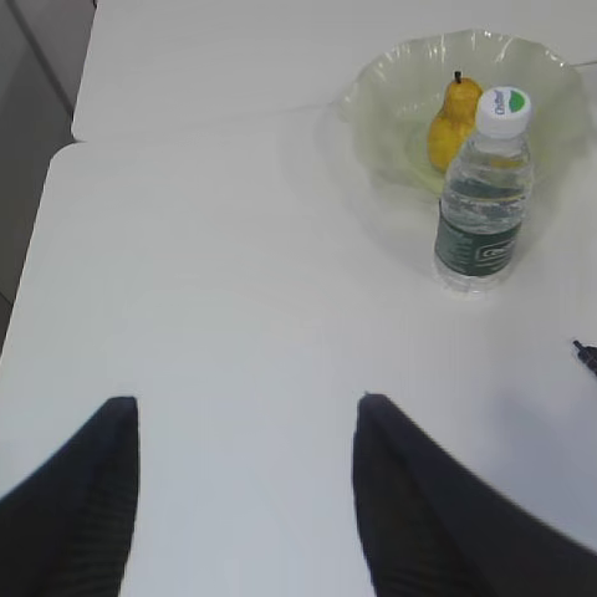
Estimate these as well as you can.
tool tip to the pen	43 cm
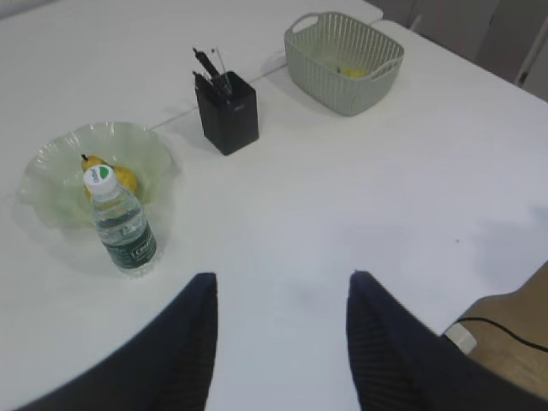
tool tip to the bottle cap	39 cm
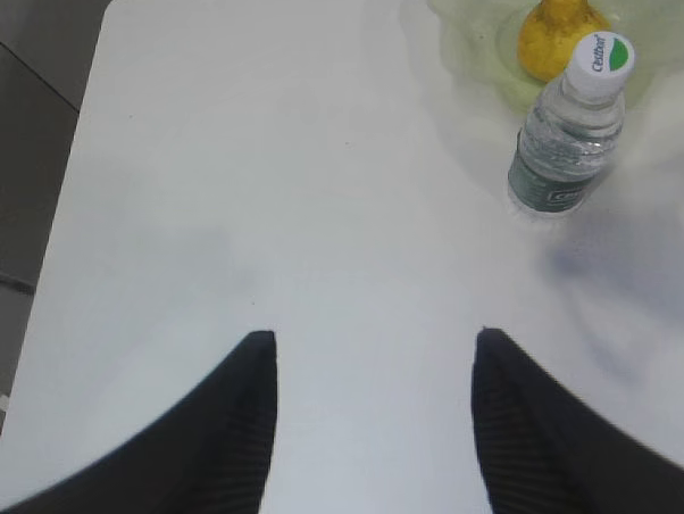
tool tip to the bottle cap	24 cm
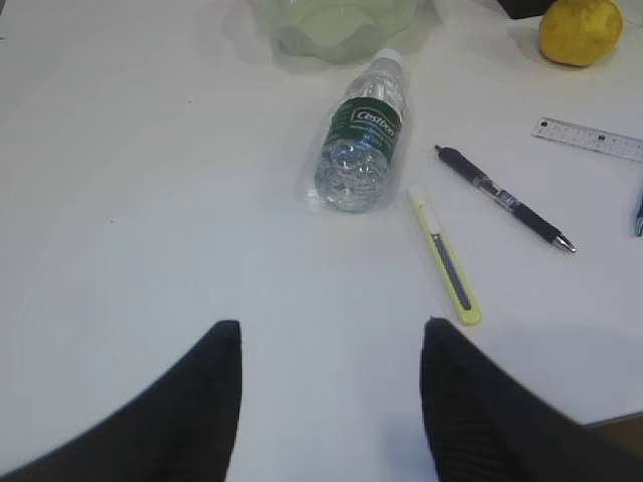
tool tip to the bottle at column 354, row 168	28 cm
